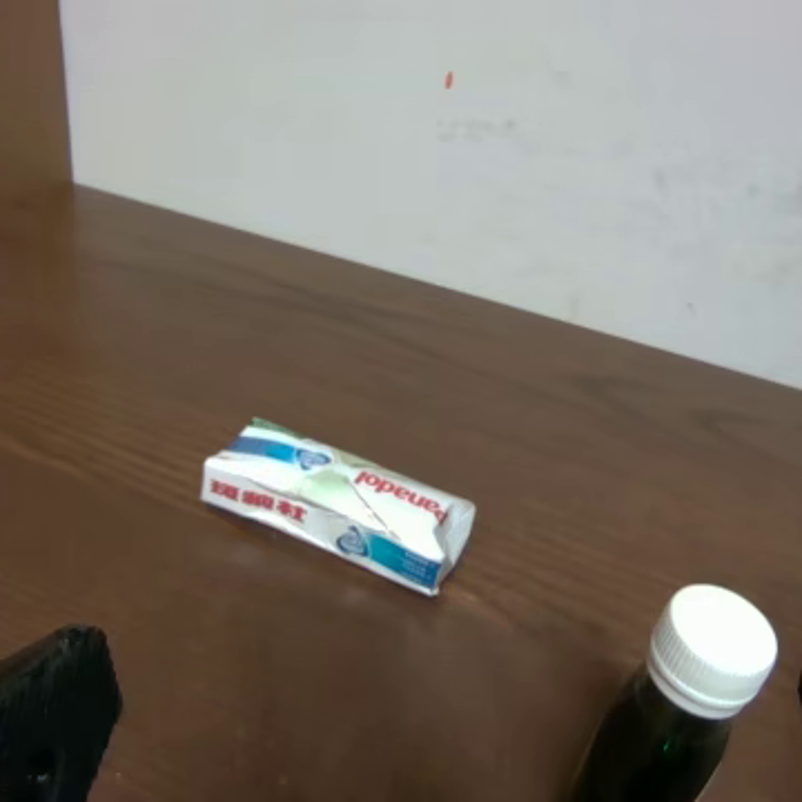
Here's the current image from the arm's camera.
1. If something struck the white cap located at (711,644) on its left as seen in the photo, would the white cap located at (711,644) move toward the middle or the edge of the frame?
the edge
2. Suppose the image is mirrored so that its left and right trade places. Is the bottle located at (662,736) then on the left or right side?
left
